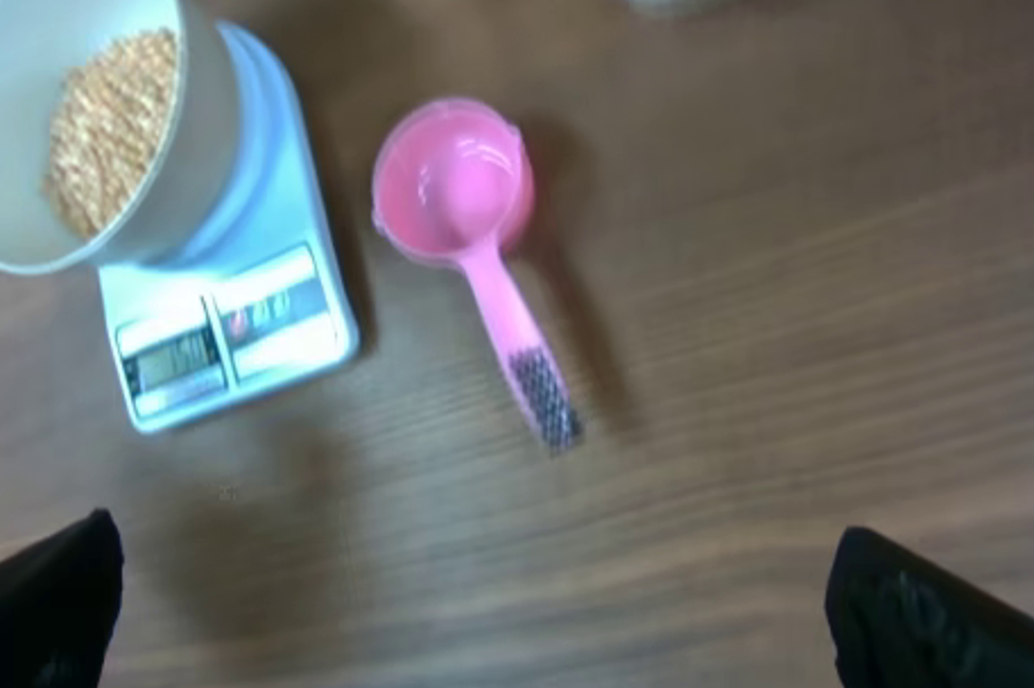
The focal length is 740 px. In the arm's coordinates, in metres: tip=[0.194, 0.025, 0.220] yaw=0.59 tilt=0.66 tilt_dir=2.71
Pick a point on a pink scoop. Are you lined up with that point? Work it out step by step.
Pink scoop: pixel (451, 170)
Where the gripper would land if lowered vertically: (686, 440)
Error right in the picture ≈ -0.107 m
Error up in the picture ≈ 0.126 m
Picture right, in the arm's axes = (cos(yaw), sin(yaw)) = (cos(0.59), sin(0.59)) = (0.831, 0.556)
Picture up, in the arm's axes = (-sin(yaw), cos(yaw)) = (-0.556, 0.831)
Move = error right · picture right + error up · picture up = -0.107 · (0.831, 0.556) + 0.126 · (-0.556, 0.831) = (-0.159, 0.045) m
New position = tip + move = (0.194, 0.025) + (-0.159, 0.045) = (0.035, 0.070) m
Length of the move = √((-0.159)² + 0.045²) = 0.165 m
Lined up (within 0.02 m)? 0.165 ≥ 0.02, so no
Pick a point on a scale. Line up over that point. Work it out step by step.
Scale: pixel (229, 315)
Where the gripper would land if lowered vertically: (686, 440)
Error right in the picture ≈ -0.233 m
Error up in the picture ≈ 0.058 m
Picture right, in the arm's axes = (cos(yaw), sin(yaw)) = (cos(0.59), sin(0.59)) = (0.831, 0.556)
Picture up, in the arm's axes = (-sin(yaw), cos(yaw)) = (-0.556, 0.831)
Move = error right · picture right + error up · picture up = -0.233 · (0.831, 0.556) + 0.058 · (-0.556, 0.831) = (-0.226, -0.081) m
New position = tip + move = (0.194, 0.025) + (-0.226, -0.081) = (-0.032, -0.056) m
Length of the move = √((-0.226)² + (-0.081)²) = 0.240 m
Already lined up (within 0.02 m)? 0.240 ≥ 0.02, so no
